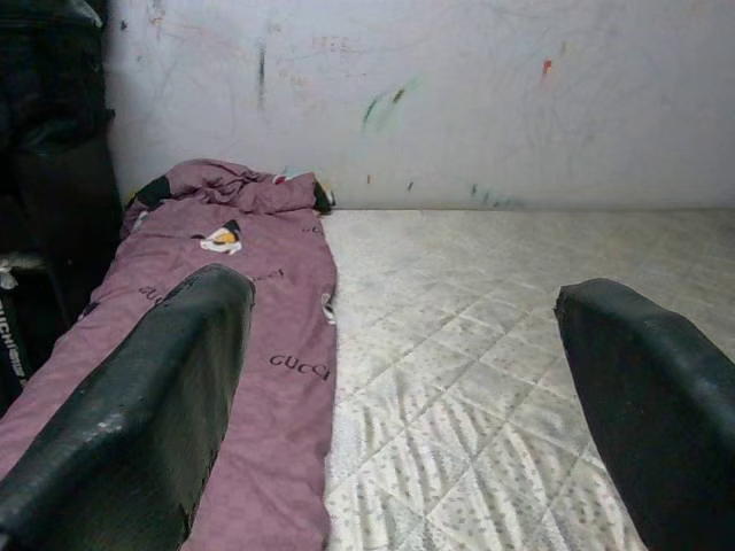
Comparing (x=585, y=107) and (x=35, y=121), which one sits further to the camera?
(x=585, y=107)

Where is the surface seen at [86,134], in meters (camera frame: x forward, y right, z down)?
(0.907, -0.551, -0.268)

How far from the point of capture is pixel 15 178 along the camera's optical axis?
2.822 ft

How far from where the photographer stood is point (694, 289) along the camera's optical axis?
3.213ft

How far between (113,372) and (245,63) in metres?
1.21

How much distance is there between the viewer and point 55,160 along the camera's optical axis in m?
0.95

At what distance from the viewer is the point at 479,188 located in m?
1.32

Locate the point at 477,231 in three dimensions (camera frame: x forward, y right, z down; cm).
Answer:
(118.8, 27.3, -10.3)

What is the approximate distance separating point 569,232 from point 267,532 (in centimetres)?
105.4

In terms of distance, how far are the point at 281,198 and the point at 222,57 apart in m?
0.36

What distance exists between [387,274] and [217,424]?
88.4cm

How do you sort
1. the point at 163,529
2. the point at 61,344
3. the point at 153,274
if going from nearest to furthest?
the point at 163,529 < the point at 61,344 < the point at 153,274

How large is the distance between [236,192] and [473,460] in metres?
0.85

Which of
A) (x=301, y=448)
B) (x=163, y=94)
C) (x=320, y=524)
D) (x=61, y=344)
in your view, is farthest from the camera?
(x=163, y=94)

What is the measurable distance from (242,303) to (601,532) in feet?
1.81

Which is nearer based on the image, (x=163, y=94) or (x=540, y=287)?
(x=540, y=287)

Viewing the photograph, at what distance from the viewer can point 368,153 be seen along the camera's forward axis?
4.075 feet

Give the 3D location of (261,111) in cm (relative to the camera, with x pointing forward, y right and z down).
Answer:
(117.0, -27.2, -40.2)

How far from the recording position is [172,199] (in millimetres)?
1144

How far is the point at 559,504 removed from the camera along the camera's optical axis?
521mm

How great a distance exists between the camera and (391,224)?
46.96 inches

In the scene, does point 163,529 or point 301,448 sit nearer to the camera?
point 163,529

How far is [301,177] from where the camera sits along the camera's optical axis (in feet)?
3.82
